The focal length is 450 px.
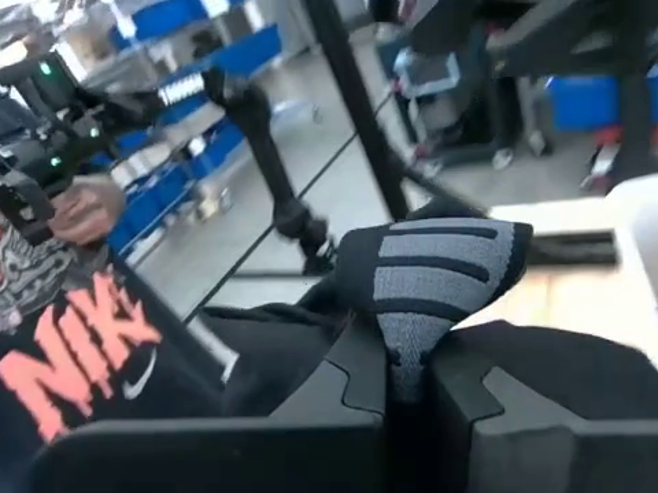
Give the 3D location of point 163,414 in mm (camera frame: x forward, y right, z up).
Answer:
(757, -278, -284)

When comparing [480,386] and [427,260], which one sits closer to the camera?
[480,386]

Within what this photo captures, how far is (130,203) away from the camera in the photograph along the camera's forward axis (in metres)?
3.456

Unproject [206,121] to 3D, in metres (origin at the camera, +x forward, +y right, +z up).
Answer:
(4.041, -1.097, 1.128)

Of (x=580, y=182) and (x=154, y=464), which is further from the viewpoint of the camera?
(x=580, y=182)

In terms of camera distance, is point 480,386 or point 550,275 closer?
point 480,386

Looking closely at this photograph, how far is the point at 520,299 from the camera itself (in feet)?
2.227

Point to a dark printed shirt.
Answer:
(50, 341)

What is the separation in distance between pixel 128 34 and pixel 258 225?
1676mm

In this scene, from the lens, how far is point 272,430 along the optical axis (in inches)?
1.36

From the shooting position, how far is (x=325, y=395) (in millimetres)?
63

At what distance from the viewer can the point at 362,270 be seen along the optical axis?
0.303ft

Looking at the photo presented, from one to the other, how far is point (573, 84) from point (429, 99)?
958mm

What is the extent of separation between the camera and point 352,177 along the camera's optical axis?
336.5 centimetres

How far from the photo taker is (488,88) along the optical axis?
100.55 inches

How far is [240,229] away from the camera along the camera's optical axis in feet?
11.322

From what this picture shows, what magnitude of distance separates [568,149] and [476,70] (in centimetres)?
69.6

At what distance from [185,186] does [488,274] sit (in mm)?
4019
